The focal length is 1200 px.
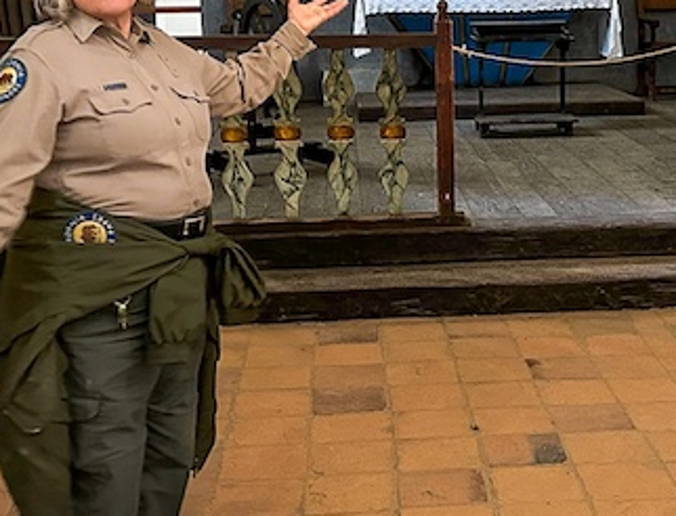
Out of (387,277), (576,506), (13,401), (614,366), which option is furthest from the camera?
(387,277)

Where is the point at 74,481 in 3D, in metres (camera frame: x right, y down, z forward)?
(-0.55, 0.47, 2.78)

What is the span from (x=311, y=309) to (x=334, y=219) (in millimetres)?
537

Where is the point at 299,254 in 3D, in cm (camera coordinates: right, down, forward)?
(-17, -2, 586)

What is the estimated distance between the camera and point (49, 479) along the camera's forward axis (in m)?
2.70

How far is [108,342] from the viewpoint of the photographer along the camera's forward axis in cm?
271

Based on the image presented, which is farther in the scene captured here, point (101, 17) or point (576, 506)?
point (576, 506)

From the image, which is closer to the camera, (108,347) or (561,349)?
(108,347)

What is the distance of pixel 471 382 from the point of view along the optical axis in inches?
185

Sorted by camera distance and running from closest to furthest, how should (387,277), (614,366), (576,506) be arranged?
(576,506) < (614,366) < (387,277)

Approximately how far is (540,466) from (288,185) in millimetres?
2322

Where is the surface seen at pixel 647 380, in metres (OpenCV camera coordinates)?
(1.19, 0.48, 4.58)

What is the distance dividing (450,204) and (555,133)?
3.19 meters

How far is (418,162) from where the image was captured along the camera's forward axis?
25.3 feet

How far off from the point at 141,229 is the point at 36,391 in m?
0.39

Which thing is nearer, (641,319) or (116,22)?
(116,22)

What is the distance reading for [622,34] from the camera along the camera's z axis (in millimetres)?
11891

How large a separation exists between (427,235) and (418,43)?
36.6 inches

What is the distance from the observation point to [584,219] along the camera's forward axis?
5909mm

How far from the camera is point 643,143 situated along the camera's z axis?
8.28 meters

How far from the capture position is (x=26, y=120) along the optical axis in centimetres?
253

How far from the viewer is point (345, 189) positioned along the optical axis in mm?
5775

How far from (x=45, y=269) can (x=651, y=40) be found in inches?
402
